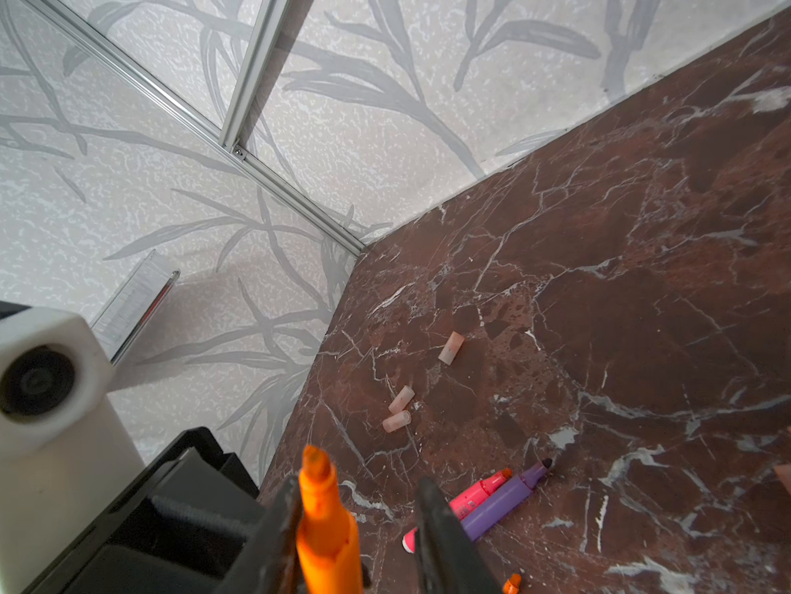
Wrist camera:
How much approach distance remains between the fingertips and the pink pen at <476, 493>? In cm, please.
12.0 cm
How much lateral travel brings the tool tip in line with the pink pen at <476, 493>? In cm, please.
10.6 cm right
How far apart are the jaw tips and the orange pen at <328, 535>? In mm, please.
20 mm
